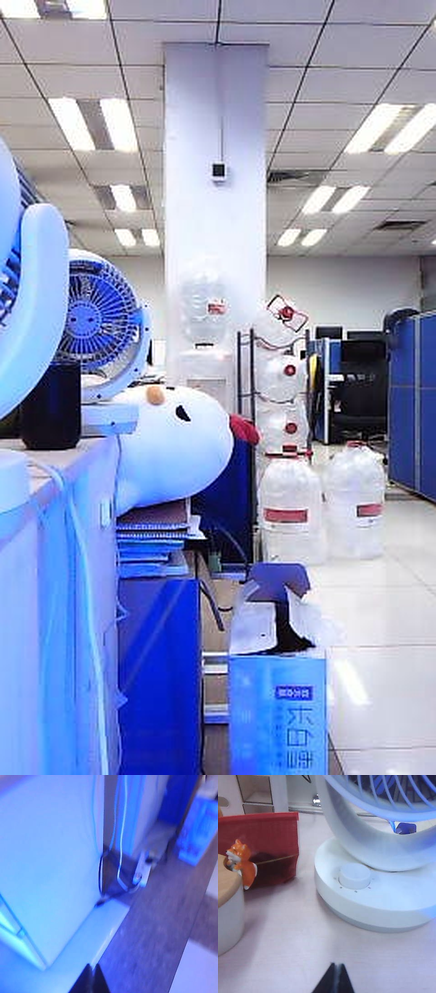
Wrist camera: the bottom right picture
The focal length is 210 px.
Along the gripper's pointing direction, the red box at column 263, row 843 lies ahead of the fingertips by 205 mm.
The side offset from the fingertips to the wood-lidded white jar at column 224, row 904 works out to 109 mm to the left.
Measured along the approach axis, the fingertips are short of the wood-lidded white jar at column 224, row 904 by 85 mm.
To center on the red box at column 263, row 843, the arm must translate left.
